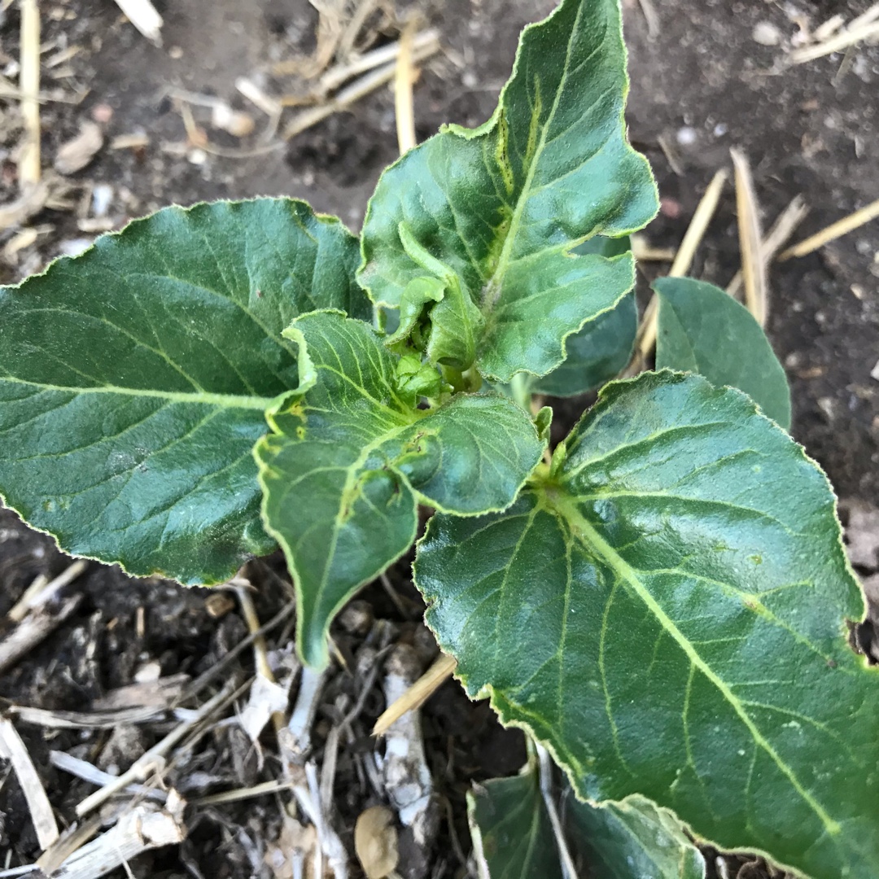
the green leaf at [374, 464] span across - 4 cm
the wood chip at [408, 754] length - 4 cm
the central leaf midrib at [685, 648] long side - 7 cm
